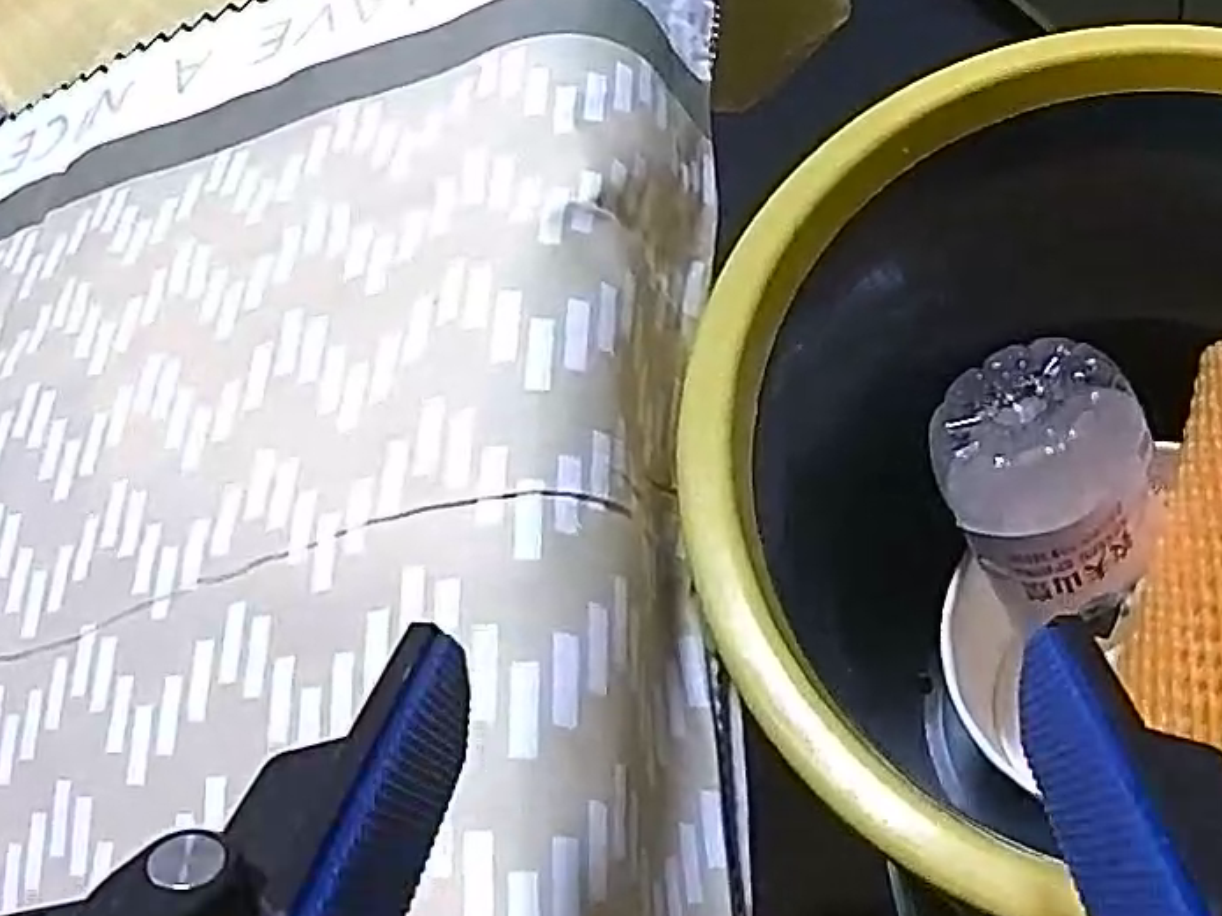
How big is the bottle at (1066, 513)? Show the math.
Physical size ~ 8.7 cm
Endpoints: (1002, 350), (1106, 612)
Size in pixels = sqrt((1106 - 1002)**2 + (612 - 350)**2) = 282 px
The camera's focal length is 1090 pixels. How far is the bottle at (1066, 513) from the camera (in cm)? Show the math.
Depth = focal length * physical size / size in pixels = 1090 * 8.7 / 282 = 33.6 cm
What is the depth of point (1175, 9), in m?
0.874
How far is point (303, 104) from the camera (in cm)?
27.6
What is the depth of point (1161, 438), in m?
0.340
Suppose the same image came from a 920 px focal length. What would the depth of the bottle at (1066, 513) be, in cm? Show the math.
Depth = focal length * physical size / size in pixels = 920 * 8.7 / 282 = 28.4 cm
